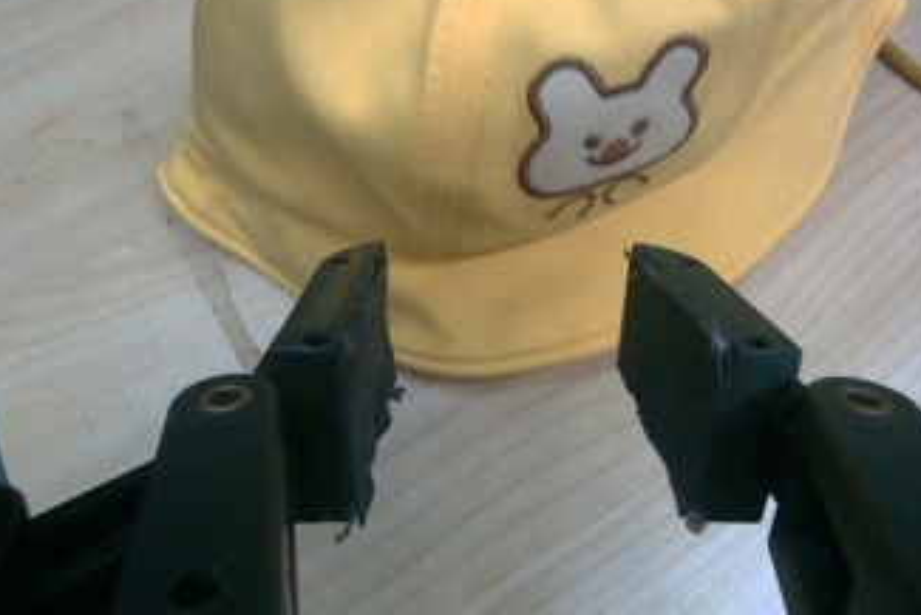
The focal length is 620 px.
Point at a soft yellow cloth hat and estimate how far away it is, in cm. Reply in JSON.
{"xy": [511, 103], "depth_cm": 13.1}
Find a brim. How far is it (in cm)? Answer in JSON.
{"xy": [505, 310], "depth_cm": 18.2}
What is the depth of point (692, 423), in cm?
8.2
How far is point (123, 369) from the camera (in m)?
0.201
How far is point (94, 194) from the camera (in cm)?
22.9
